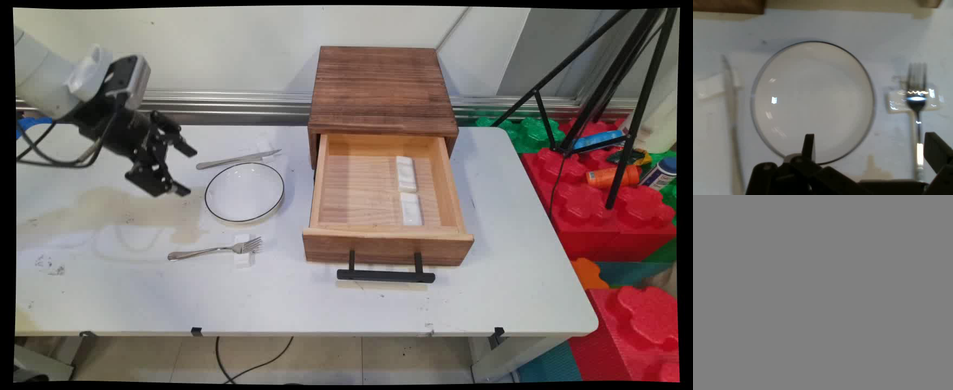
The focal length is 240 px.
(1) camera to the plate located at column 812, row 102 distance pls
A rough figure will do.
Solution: roughly 387mm
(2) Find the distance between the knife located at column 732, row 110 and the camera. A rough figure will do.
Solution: roughly 407mm
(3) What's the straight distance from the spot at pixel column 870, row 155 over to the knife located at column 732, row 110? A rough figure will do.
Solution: roughly 233mm
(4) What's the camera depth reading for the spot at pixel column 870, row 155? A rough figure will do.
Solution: roughly 362mm
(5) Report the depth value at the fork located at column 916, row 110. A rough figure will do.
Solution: roughly 360mm
